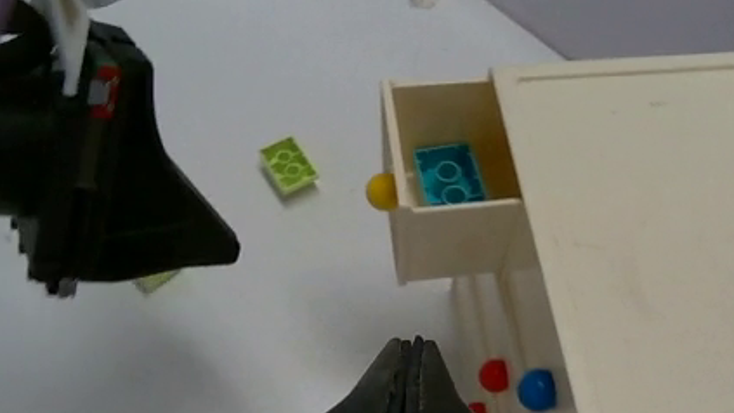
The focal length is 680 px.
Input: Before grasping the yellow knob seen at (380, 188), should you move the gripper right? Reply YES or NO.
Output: NO
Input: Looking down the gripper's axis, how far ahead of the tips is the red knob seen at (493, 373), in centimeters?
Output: About 11.5cm, forward only.
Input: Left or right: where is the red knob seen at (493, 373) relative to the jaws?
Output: Right, as far as I can tell.
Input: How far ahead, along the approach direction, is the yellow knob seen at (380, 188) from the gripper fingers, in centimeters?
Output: Something like 16.2cm.
